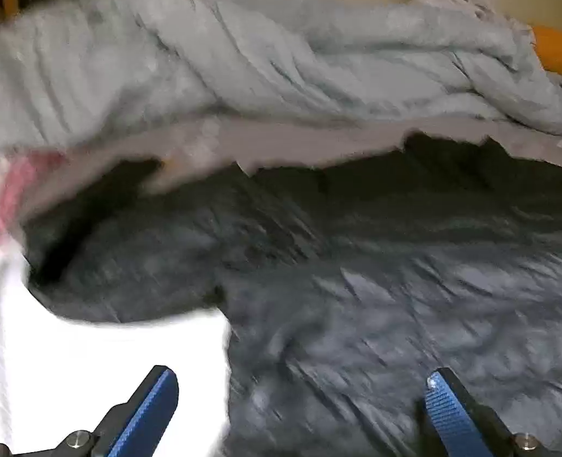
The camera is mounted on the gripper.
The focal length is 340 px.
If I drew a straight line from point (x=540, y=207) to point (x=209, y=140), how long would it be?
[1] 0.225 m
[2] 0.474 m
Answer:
2
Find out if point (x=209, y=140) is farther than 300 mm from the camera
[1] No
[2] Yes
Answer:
2
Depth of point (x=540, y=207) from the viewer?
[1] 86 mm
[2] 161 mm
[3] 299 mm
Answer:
3
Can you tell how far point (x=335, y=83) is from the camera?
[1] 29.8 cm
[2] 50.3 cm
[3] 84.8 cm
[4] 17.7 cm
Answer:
2
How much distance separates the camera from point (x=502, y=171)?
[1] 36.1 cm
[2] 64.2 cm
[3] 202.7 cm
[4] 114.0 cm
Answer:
1
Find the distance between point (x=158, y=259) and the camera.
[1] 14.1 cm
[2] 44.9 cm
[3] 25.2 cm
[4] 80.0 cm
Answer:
3
